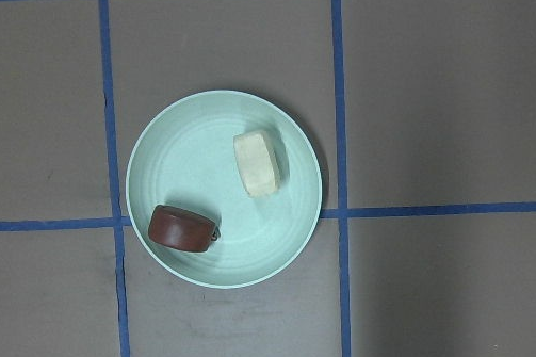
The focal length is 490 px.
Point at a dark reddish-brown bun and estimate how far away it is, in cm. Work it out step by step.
Location: (181, 228)
Endpoints: (150, 219), (215, 241)
Size in the image = √((215 - 150)² + (241 - 219)²) = 69 px
Physical size ≈ 6.8 cm
Depth = focal length · physical size / size in the image = 490 · 6.8 / 69 = 48.3 cm
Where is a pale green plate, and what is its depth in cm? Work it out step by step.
Location: (195, 145)
Endpoints: (224, 90), (224, 288)
Size in the image = 288 - 90 = 198 px
Physical size ≈ 20.2 cm
Depth = focal length · physical size / size in the image = 490 · 20.2 / 198 = 50.0 cm
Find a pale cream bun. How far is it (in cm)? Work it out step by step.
Location: (259, 163)
Endpoints: (249, 133), (266, 195)
Size in the image = √((266 - 249)² + (195 - 133)²) = 64 px
Physical size ≈ 6.2 cm
Depth = focal length · physical size / size in the image = 490 · 6.2 / 64 = 47.5 cm
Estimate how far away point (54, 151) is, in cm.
52.7
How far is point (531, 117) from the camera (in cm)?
51.0
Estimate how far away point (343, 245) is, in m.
0.53
